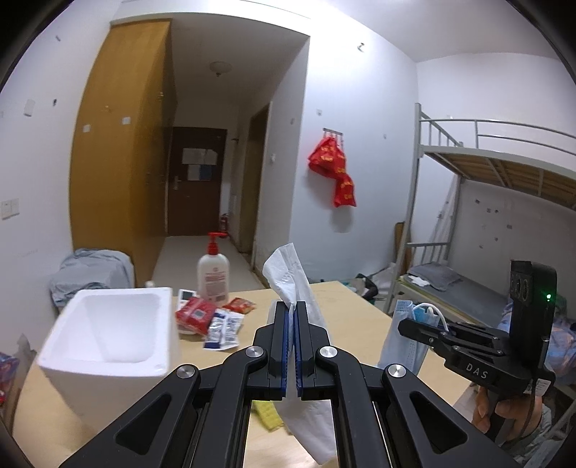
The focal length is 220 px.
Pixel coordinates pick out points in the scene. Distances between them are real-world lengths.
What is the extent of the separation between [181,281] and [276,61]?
2725 millimetres

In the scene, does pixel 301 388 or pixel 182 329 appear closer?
pixel 301 388

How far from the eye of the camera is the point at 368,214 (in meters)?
2.131

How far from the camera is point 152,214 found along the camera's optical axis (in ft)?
7.554

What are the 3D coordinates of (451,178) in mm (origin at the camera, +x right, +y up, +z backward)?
(1771, 791, -1855)

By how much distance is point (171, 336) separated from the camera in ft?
0.749

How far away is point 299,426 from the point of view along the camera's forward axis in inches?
3.59

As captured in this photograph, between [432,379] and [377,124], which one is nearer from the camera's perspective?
[432,379]

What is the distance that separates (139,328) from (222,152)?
4.082 meters

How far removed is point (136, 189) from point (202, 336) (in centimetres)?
163.1

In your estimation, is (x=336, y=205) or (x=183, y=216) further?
(x=183, y=216)

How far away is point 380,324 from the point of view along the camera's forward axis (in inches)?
21.50

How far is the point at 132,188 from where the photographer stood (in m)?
1.340

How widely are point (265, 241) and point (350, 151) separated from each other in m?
1.247

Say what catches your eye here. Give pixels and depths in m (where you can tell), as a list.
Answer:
- white foam box (107, 334): 0.256 m
- lotion pump bottle (212, 277): 0.521 m
- wooden table (345, 309): 0.618 m
- white paper tissue (288, 273): 0.130 m
- bunk bed (493, 167)

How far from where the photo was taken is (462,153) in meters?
1.006

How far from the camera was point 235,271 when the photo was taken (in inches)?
103.52

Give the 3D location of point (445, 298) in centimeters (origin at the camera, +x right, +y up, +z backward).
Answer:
(110.4, -33.9, -126.4)
